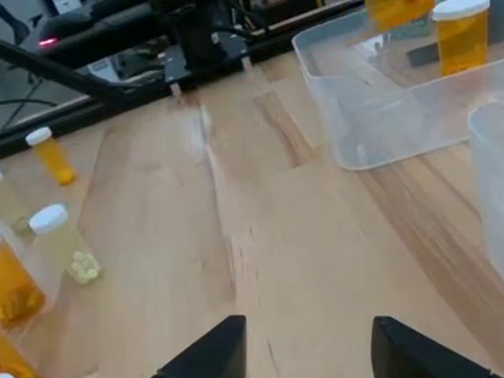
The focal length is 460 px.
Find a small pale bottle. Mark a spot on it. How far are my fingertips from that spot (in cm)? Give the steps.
Where the fingertips would meet: at (316, 333), depth ≈ 10.9 cm
Small pale bottle: at (63, 242), depth ≈ 33.2 cm
Ahead = object depth - fingertip depth = 33.2 - 10.9 = 22.3 cm
Right of the fingertips ≈ -16.2 cm
Down from the fingertips ≈ -2.7 cm
Straight-line distance = √(ahead² + right² + down²) = √(22.3² + (-16.2)² + (-2.7)²) = 27.7 cm
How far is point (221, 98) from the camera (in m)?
0.596
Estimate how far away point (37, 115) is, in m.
0.717
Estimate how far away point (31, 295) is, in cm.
34.8
